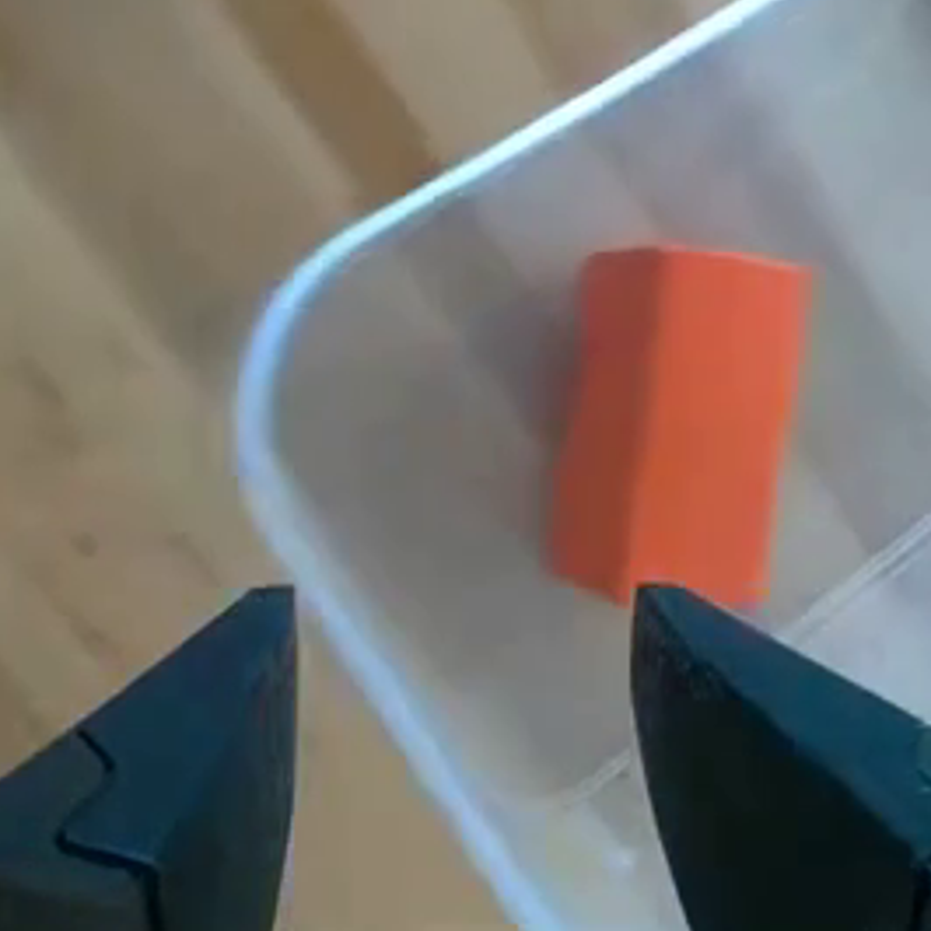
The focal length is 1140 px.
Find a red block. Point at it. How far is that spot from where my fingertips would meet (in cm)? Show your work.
Where the fingertips would meet: pixel (479, 629), depth ≈ 10.9 cm
Red block: pixel (680, 418), depth ≈ 19.3 cm
Ahead = object depth - fingertip depth = 19.3 - 10.9 = 8.4 cm
Right of the fingertips ≈ 4.3 cm
Down from the fingertips ≈ -2.2 cm
Distance = √(ahead² + right² + down²) = √(8.4² + 4.3² + (-2.2)²) = 9.7 cm
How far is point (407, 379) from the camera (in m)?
0.217
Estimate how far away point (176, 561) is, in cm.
20.7
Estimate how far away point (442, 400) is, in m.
0.219
